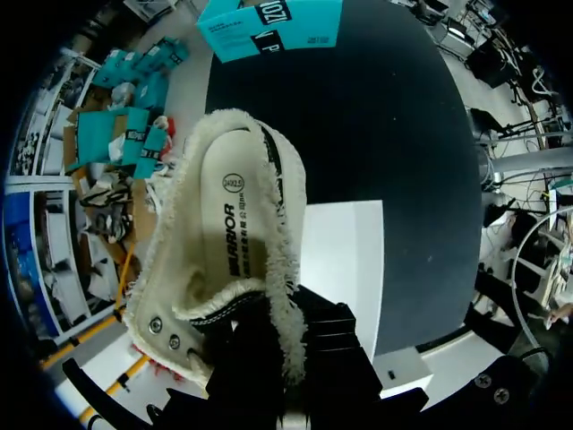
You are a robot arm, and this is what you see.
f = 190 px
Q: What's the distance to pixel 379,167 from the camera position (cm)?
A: about 33.0 centimetres
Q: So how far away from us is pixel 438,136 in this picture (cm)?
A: about 30.8 centimetres
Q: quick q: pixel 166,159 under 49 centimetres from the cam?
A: no
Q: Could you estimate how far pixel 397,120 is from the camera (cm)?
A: about 31.5 centimetres
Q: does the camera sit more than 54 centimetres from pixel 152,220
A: yes
